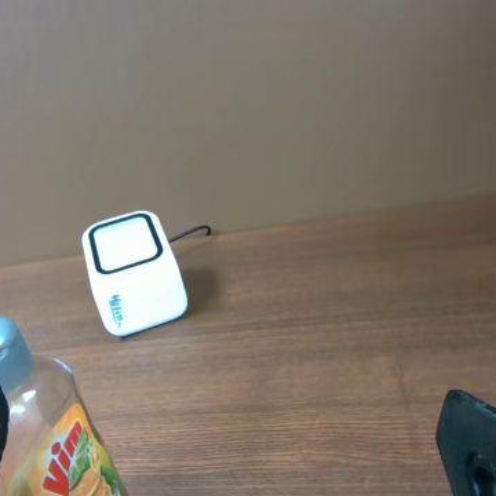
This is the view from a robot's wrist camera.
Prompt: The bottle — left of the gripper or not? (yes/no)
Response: yes

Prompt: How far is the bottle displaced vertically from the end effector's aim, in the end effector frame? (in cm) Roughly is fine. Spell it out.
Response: down eleven centimetres

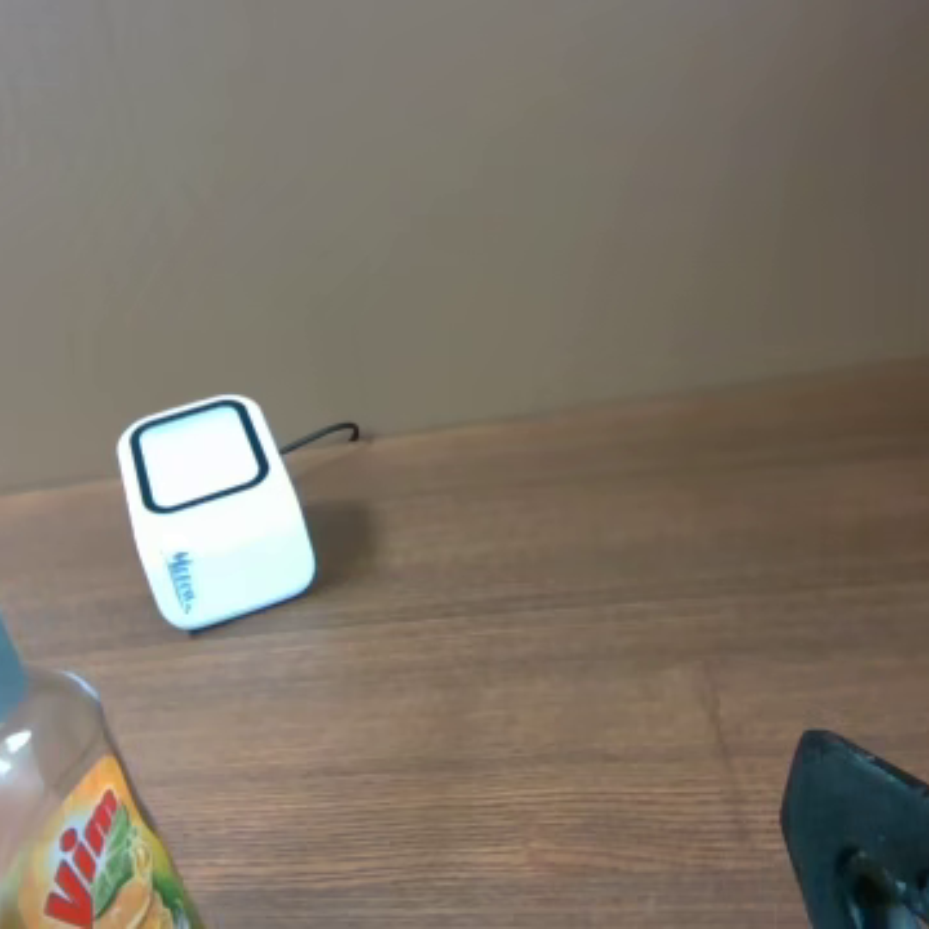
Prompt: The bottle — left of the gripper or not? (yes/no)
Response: yes

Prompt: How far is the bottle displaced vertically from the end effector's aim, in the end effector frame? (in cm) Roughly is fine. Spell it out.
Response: down eleven centimetres

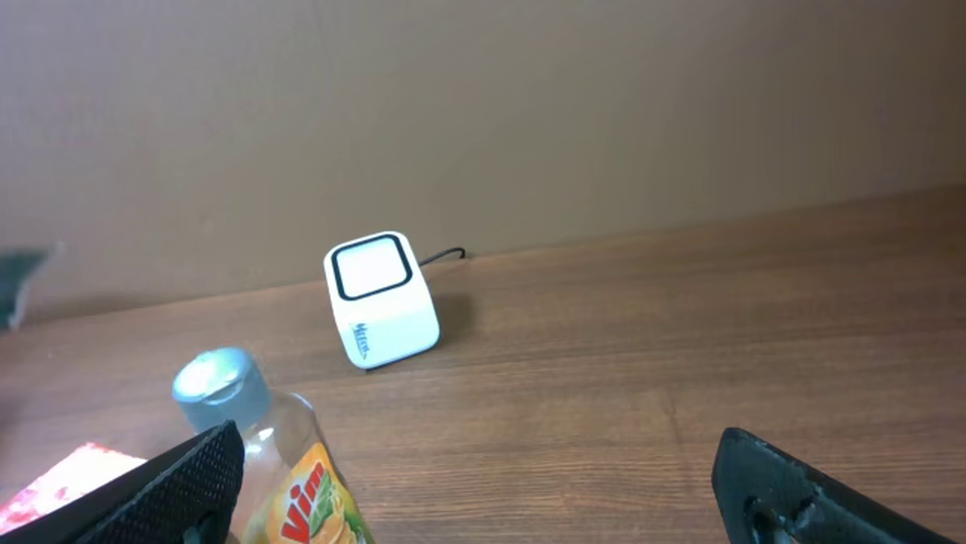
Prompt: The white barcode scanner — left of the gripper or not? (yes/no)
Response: yes

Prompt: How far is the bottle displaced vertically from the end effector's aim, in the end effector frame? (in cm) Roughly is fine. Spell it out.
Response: down eleven centimetres

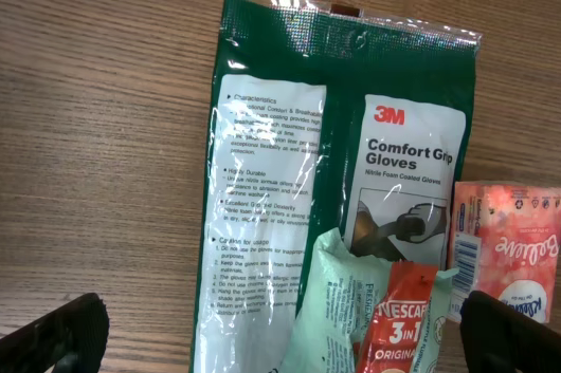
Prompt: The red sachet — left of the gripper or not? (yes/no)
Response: no

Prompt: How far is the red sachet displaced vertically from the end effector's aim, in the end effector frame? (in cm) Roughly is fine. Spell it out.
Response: down four centimetres

